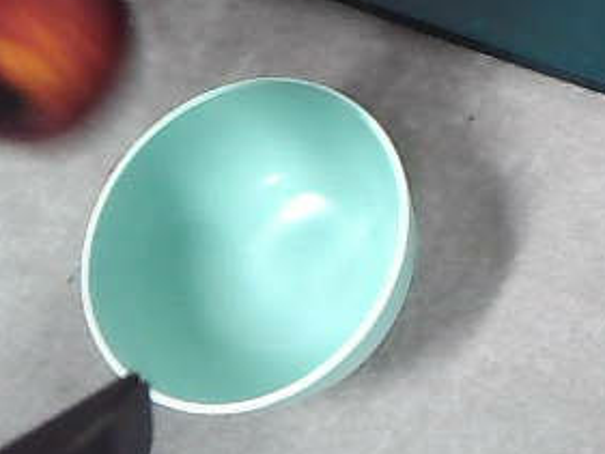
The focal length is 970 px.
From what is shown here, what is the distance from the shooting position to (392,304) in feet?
1.076

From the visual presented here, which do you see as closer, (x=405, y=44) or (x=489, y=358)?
(x=489, y=358)

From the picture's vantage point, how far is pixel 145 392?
0.415ft

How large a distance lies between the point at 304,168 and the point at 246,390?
88 millimetres

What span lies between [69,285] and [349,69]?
0.148 meters

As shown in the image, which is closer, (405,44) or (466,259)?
(466,259)

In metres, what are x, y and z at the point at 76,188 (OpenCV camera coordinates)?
(-0.098, -0.018, 0.445)

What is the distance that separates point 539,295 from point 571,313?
1.4 centimetres

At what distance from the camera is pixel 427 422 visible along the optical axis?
346 millimetres

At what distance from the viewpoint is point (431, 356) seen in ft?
1.162

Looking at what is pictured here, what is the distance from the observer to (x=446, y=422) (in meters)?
0.343

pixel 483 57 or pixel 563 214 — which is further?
pixel 483 57

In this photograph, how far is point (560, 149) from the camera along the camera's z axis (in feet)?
1.181

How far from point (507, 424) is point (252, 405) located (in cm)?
8.8

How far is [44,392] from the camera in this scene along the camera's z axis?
414mm

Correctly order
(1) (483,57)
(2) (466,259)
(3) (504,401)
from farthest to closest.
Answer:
1. (1) (483,57)
2. (2) (466,259)
3. (3) (504,401)

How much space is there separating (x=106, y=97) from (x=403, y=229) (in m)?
0.134

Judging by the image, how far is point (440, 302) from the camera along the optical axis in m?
0.360

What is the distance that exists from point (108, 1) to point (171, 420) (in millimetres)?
214

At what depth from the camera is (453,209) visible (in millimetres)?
370

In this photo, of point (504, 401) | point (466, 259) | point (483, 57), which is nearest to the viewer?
point (504, 401)

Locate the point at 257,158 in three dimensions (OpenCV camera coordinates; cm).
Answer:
(-1.8, -2.7, 38.5)

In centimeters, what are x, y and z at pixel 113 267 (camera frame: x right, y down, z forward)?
(-7.0, 1.5, 38.0)
